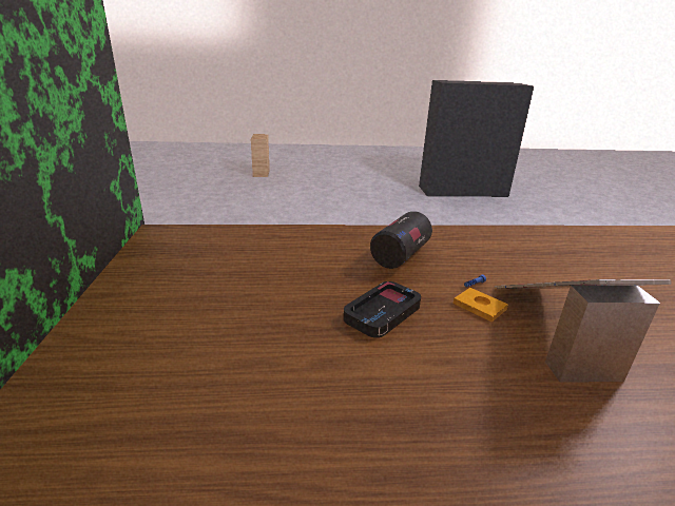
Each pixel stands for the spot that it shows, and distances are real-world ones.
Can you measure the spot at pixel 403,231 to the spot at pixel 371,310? 6.7 inches
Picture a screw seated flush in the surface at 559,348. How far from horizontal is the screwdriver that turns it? 0°
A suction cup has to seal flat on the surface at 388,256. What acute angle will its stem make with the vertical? 90°
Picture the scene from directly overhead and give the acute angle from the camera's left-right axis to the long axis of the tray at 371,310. 49°
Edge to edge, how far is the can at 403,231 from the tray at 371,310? 2.3 inches
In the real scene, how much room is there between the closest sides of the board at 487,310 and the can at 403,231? 4.1 inches
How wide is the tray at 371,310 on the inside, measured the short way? 1.9 inches
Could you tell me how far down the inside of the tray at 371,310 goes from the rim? 0.3 inches
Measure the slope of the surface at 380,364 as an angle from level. 0°
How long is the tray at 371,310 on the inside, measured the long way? 3.7 inches
